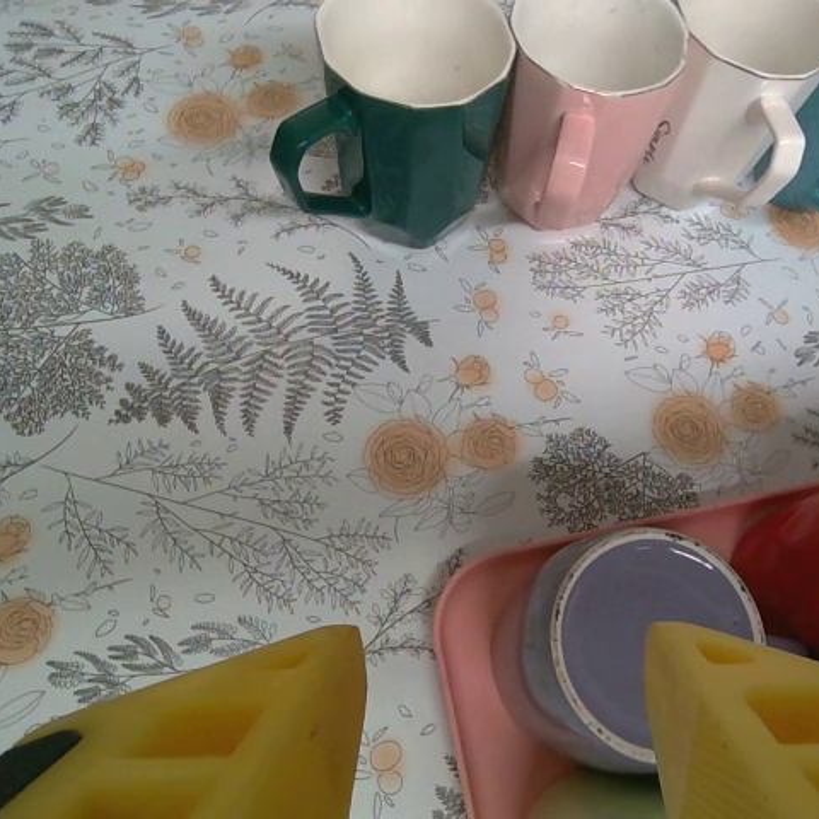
<question>Measured horizontally, which is nearer the right border of the photo: the pink mug or the teal handle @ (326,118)?</question>
<answer>the pink mug</answer>
<question>Hand placement for shoving the pink mug toward the gripper: left or right side of it, from the camera's view?</question>
<answer>right</answer>
<question>Which of the gripper's sides, left or right, faces the teal handle from the wrist camera's view?</question>
<answer>left</answer>
